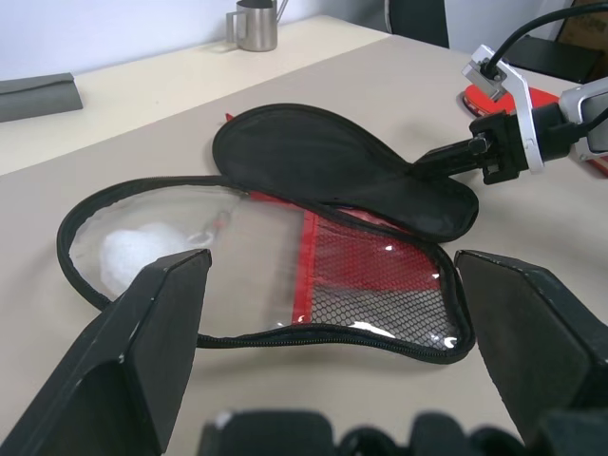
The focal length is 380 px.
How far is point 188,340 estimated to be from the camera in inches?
3.30

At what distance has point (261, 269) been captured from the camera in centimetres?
26.5

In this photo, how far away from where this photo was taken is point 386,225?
0.315 metres

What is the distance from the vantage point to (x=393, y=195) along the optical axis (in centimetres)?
35.0

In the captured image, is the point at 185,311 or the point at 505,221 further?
the point at 505,221

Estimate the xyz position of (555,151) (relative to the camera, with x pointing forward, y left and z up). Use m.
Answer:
(0.306, -0.207, 0.067)

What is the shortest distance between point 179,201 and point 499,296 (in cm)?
28.7

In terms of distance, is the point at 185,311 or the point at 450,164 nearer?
the point at 185,311

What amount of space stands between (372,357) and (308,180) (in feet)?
0.640

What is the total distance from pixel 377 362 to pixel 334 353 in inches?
0.97

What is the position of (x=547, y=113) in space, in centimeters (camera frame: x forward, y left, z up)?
(30.5, -20.0, 9.8)

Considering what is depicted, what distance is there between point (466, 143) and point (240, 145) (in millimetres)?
223

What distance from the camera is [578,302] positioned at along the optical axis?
2.63 inches

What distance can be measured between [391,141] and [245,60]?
14.93 inches

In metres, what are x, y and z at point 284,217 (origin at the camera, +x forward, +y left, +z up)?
(0.314, 0.017, 0.012)

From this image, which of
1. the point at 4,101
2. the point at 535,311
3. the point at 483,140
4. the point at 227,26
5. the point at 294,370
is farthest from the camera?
the point at 227,26

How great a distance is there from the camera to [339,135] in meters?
0.424

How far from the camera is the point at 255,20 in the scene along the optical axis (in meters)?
0.716

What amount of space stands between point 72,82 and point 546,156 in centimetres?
57.4

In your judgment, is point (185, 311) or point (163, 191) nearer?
point (185, 311)

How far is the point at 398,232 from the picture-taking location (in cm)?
31.0

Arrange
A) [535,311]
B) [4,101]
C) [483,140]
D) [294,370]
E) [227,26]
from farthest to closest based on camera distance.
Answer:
[227,26], [4,101], [483,140], [294,370], [535,311]

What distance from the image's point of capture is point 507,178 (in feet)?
1.080
